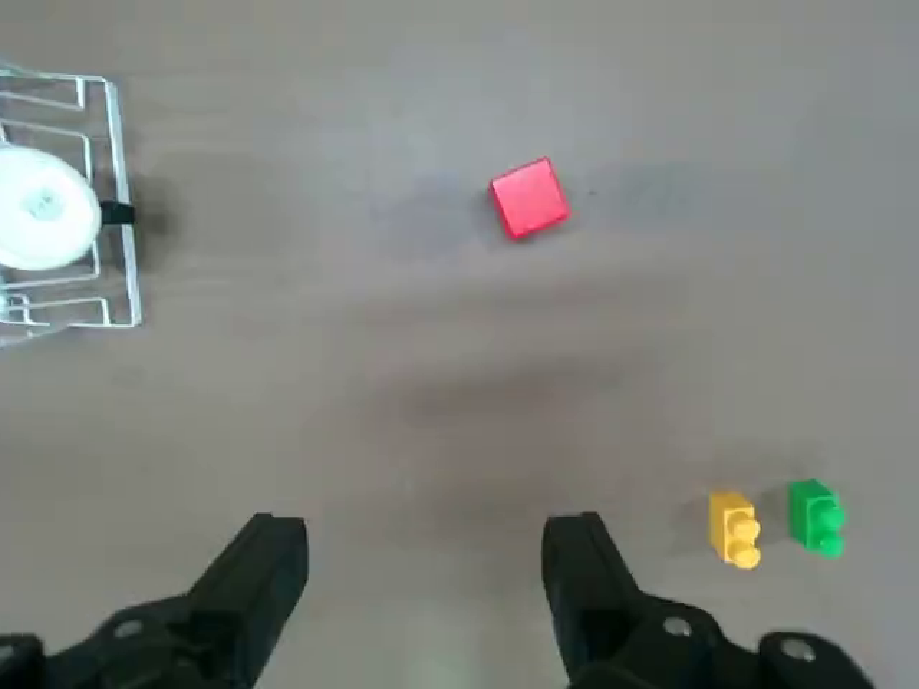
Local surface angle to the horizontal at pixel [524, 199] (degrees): 1
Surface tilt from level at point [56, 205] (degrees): 43
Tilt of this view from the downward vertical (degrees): 13
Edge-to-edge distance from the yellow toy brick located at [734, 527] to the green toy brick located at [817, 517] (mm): 52
